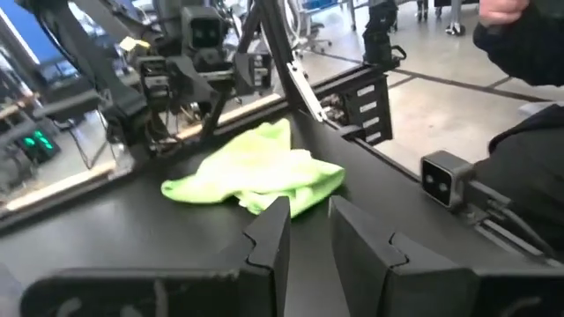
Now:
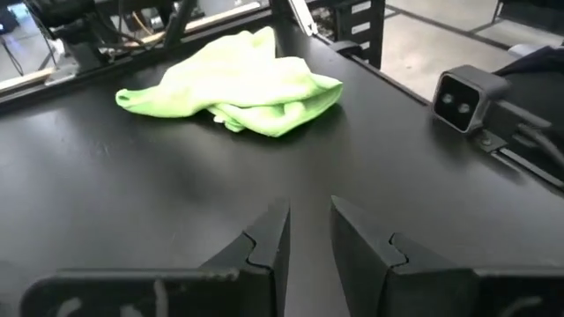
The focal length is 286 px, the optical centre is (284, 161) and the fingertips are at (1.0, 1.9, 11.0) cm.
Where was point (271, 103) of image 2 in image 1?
[285, 189]
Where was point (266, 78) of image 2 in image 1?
[281, 167]
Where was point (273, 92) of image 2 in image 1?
[286, 178]
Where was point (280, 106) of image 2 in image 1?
[292, 191]
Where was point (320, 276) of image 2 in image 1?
out of view
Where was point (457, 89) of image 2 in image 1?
[435, 171]
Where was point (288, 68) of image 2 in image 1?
[297, 158]
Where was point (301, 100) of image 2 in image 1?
[309, 185]
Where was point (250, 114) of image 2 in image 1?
[268, 199]
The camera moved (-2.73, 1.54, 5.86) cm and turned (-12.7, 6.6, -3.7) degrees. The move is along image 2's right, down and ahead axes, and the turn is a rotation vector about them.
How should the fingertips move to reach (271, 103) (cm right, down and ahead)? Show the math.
In image 1: (285, 189)
Lens distortion: small
Without the rotation = (285, 189) rotated by (12.7, -6.6, 3.7) degrees = (252, 124)
Shift in y = 124 - 103 = 21 px
Pixels from centre = 124 - 161 = -37 px
Depth = (focal length * move down - pixels from centre * move ahead) / shift = (286 * 1.54 - (-37) * 5.86) / 21 = (440.44 - (-216.82)) / 21 = 657.26 / 21 = 31.3 cm
Right of the camera = (x - centre x) * depth / focal length = (271 - 284) * 31.3 / 286 = -1.4 cm
Down from the camera = (y - centre y) * depth / focal length = (103 - 161) * 31.3 / 286 = -6.3 cm
Offset = (right, down, depth) - fingertips = (-1.4, -6.3, 31.3) - (1.0, 1.9, 11.0) = (-2.4, -8.2, 20.3) cm
Would closing now pinch that exact spot? no
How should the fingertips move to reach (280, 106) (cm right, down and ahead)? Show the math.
In image 1: (292, 191)
Lens distortion: small
Without the rotation = (292, 191) rotated by (12.7, -6.6, 3.7) degrees = (259, 127)
Shift in x = 259 - 280 = -21 px
Pixels from centre = 259 - 284 = -25 px
Depth = (focal length * move right - pixels from centre * move ahead) / shift = (286 * (-2.73) - (-25) * 5.86) / (-21) = (-780.78 - (-146.5)) / (-21) = -634.28 / (-21) = 30.2 cm
Right of the camera = (x - centre x) * depth / focal length = (280 - 284) * 30.2 / 286 = -0.4 cm
Down from the camera = (y - centre y) * depth / focal length = (106 - 161) * 30.2 / 286 = -5.8 cm
Offset = (right, down, depth) - fingertips = (-0.4, -5.8, 30.2) - (1.0, 1.9, 11.0) = (-1.4, -7.7, 19.2) cm
Would closing now pinch that exact spot? no
